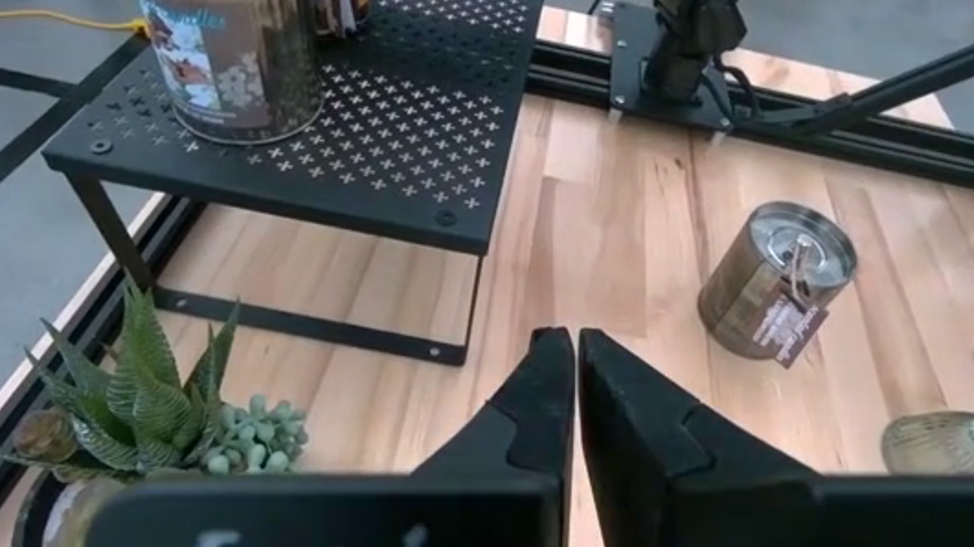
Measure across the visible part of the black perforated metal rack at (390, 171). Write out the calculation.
Real size ~ 24.4 cm
Edge pixels: (74, 186), (519, 107)
Size in the image = sqrt((519 - 74)**2 + (186 - 107)**2) = 452 px
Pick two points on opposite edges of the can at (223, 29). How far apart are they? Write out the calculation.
Real size ~ 7.1 cm
Edge pixels: (152, 35), (313, 23)
Size in the image = sqrt((313 - 152)**2 + (35 - 23)**2) = 161 px
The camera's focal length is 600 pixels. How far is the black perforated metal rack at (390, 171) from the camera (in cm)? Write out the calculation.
Distance from the camera = focal length * real size / size in the image = 600 * 24.4 / 452 = 32.4 cm
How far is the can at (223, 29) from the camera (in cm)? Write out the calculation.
Distance from the camera = focal length * real size / size in the image = 600 * 7.1 / 161 = 26.5 cm
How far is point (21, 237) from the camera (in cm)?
137.9
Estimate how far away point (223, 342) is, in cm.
28.4
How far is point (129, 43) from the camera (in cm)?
193.8
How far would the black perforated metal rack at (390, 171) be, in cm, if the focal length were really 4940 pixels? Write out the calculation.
Distance from the camera = focal length * real size / size in the image = 4940 * 24.4 / 452 = 266.7 cm
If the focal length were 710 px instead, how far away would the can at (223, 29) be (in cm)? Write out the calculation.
Distance from the camera = focal length * real size / size in the image = 710 * 7.1 / 161 = 31.3 cm
